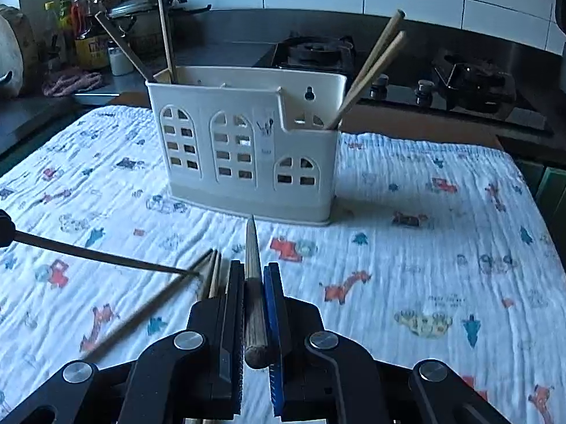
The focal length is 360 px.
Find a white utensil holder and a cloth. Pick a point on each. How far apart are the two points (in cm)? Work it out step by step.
White utensil holder: at (245, 141), depth ≈ 33.4 cm
Cloth: at (434, 258), depth ≈ 31.2 cm
Difference in the image plane ≈ 21.9 cm
Depth difference = 33.4 - 31.2 = 2.2 cm
Distance = sqrt(difference in the image plane^2 + depth difference^2) = sqrt(21.9^2 + 2.2^2) = 22.0 cm
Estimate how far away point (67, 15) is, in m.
0.93
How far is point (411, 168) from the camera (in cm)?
44.4
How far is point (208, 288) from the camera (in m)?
0.29
